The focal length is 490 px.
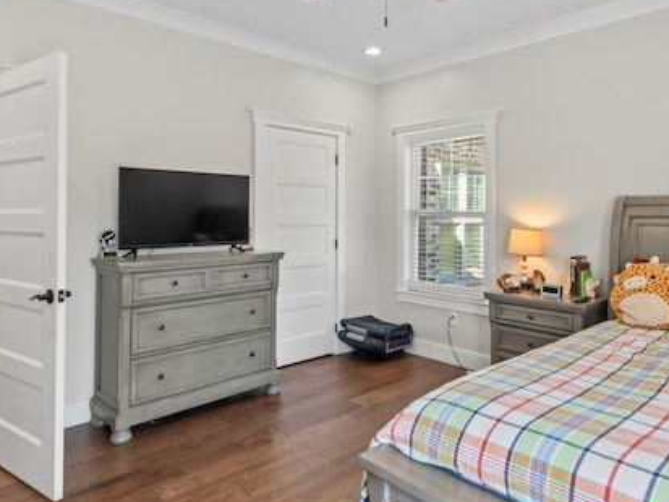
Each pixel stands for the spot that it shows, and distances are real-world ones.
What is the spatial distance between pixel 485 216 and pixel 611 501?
308cm

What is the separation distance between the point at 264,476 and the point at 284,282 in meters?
1.97

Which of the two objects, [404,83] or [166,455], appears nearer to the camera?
[166,455]

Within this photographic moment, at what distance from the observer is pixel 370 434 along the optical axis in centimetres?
303

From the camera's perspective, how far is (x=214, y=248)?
381 cm

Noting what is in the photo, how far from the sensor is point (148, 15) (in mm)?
3395

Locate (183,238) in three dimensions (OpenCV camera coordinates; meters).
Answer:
(-1.04, -0.09, 3.53)

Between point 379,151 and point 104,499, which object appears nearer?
point 104,499

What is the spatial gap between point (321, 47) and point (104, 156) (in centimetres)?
196

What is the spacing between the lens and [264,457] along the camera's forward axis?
9.09 ft

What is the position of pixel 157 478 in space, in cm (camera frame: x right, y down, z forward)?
(-87, 112, 258)

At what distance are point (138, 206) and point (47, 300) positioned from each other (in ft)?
3.43

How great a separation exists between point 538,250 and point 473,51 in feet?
5.79

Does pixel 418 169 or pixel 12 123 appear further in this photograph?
pixel 418 169

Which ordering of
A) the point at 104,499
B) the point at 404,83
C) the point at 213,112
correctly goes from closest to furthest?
the point at 104,499 → the point at 213,112 → the point at 404,83

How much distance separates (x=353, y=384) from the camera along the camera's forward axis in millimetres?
3887

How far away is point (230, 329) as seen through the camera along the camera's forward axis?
3.45 meters

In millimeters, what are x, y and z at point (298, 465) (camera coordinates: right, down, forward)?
(-177, 1130, 2684)

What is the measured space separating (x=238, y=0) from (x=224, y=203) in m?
1.41

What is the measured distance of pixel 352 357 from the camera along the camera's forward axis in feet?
15.2

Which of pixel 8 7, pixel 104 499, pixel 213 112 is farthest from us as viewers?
pixel 213 112

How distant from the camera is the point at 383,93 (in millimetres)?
4807

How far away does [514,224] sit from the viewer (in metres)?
3.81
